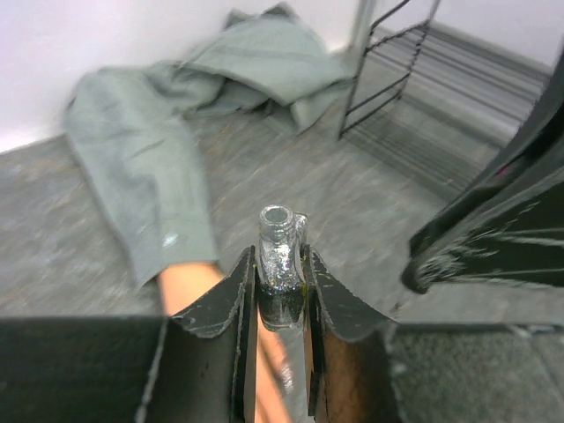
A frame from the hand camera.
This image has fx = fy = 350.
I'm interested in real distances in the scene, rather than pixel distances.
The estimated distance from point (x=386, y=132) to point (x=211, y=155) is twenty-nine centimetres.
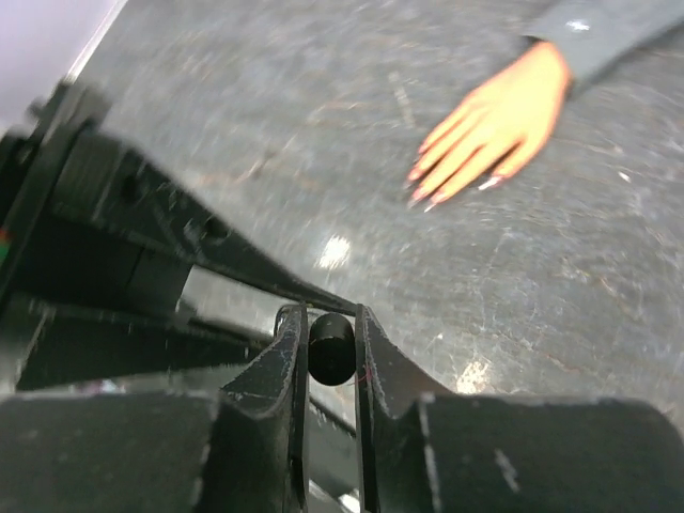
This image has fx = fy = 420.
The estimated distance from point (x=661, y=244) to point (x=412, y=83) is twenty-nine centimetres.
